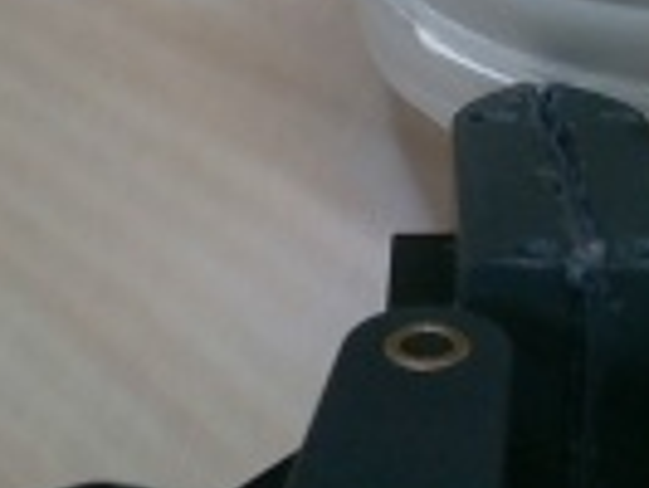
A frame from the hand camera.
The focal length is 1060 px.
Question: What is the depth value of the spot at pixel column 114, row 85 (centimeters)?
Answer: approx. 17.2 cm

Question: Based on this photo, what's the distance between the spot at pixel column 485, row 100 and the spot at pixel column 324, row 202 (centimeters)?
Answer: approx. 5.5 cm

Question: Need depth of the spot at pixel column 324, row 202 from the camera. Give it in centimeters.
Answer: approx. 15.7 cm

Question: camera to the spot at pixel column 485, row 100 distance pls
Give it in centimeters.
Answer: approx. 10.5 cm

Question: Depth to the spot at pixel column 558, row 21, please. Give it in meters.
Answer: approx. 0.100 m

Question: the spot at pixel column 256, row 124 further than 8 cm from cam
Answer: yes

